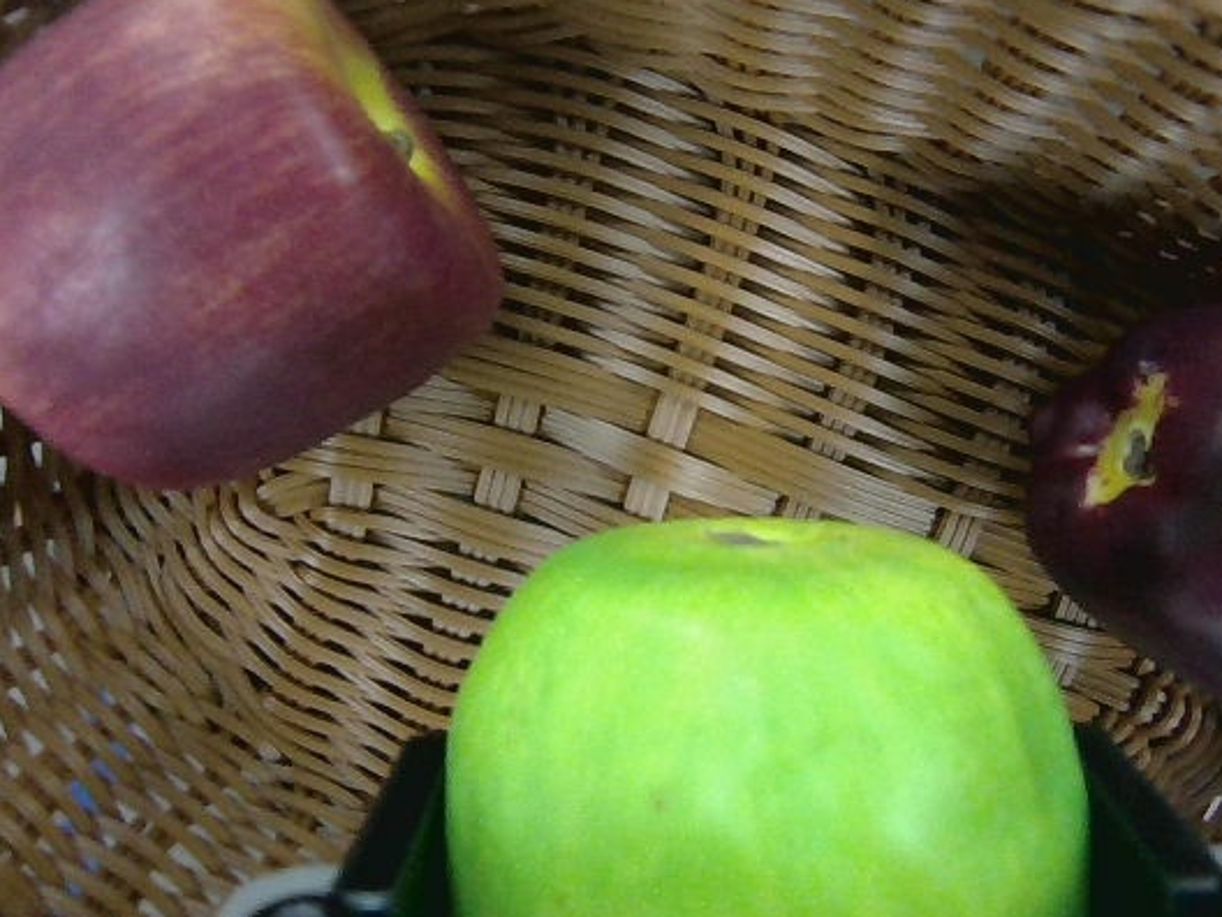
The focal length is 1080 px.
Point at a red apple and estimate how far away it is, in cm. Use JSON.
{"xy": [209, 244], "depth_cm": 13.8}
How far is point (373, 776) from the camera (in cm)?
23.1
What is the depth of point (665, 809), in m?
0.115
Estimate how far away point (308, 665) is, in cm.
22.6
